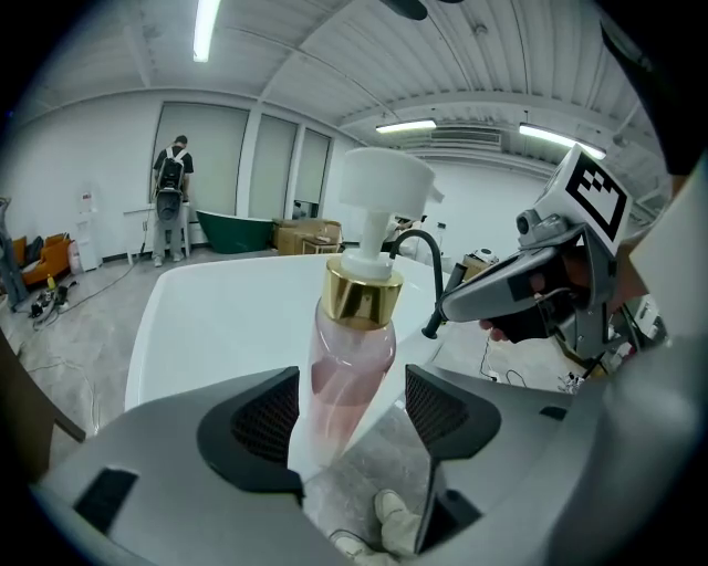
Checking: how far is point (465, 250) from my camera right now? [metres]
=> 3.01 m
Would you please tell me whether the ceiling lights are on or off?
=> Switched on
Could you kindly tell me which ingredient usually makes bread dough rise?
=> Yeast
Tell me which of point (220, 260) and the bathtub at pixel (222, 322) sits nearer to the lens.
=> the bathtub at pixel (222, 322)
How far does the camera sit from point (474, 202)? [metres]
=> 2.69 m
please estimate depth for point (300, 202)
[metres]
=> 3.41 m
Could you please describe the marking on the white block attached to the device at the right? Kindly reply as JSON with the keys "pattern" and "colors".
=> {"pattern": "square blocky marker", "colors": ["black", "white"]}
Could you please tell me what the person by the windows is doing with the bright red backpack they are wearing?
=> The backpack that person is wearing is black rather than bright red, and it is simply on their back.
